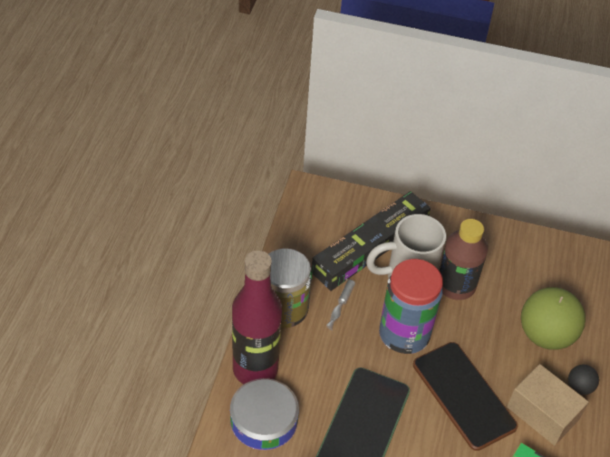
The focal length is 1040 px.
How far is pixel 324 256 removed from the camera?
1.43m

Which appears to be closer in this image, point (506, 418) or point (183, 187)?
point (506, 418)

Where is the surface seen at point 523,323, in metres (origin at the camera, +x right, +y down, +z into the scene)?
(0.287, 0.125, 1.371)

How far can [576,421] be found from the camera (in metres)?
1.32

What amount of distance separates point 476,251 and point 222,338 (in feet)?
3.67

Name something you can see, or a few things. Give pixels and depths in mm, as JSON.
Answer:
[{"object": "ball", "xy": [584, 379], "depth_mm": 1325}, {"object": "box", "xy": [363, 242], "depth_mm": 1444}, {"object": "bottle", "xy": [256, 322], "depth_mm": 1222}, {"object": "jar", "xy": [291, 284], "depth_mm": 1319}]

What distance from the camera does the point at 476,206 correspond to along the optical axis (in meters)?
1.74

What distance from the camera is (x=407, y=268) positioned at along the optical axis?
1306 mm

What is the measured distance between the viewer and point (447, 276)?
4.621ft

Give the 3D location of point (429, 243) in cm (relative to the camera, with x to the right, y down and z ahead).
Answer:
(17.1, 2.1, 143.8)

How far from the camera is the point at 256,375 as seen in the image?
131.0 cm

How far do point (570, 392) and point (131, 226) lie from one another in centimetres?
149.6

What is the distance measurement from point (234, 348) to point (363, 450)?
20.2 centimetres

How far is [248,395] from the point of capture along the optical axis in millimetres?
1286

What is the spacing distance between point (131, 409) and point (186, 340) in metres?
0.21

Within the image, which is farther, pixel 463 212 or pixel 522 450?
pixel 463 212

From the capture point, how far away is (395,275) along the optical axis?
1298 millimetres

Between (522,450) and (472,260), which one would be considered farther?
(472,260)
